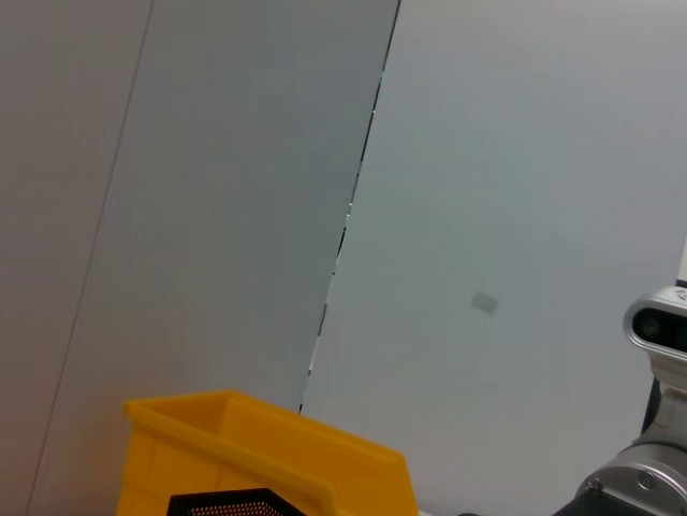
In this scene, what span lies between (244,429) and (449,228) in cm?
36.7

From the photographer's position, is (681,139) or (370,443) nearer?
(370,443)

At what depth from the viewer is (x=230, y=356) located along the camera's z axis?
681mm

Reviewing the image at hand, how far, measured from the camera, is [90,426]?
52.9 cm

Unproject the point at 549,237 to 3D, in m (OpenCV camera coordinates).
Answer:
(0.253, -0.028, 0.781)

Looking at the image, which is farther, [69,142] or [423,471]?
[423,471]

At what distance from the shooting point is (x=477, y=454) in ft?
2.596

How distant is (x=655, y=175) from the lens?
0.754m

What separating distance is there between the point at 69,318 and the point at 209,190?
17.1 centimetres

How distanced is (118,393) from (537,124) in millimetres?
560

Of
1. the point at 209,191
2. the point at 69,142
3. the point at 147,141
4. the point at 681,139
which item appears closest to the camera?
the point at 69,142

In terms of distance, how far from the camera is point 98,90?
0.465 m

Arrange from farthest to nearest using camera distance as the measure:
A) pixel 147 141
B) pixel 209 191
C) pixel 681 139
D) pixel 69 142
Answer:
pixel 681 139 → pixel 209 191 → pixel 147 141 → pixel 69 142

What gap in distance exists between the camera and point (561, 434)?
2.512 ft

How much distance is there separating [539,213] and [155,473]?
1.724ft

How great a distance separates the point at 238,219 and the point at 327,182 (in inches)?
6.87

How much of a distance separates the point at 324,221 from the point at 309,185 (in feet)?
0.215

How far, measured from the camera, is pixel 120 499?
1.659ft

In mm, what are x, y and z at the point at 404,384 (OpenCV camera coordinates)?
(85, 155, 820)

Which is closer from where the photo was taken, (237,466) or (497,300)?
(237,466)

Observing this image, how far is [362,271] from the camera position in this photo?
0.840 metres

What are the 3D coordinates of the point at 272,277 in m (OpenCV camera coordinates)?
(-0.071, 0.019, 0.720)

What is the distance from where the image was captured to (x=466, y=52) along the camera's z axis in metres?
0.820
